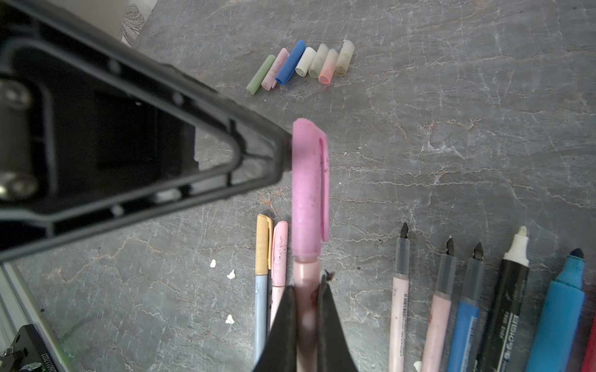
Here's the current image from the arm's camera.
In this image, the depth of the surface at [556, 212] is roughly 6.1 inches.
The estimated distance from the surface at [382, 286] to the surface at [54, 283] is 19.9 inches.
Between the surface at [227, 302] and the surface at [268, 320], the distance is 2.1 inches.
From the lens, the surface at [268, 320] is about 8.1 inches away.
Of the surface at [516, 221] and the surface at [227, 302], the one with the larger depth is the surface at [227, 302].
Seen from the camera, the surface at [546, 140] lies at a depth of 6.7 inches.
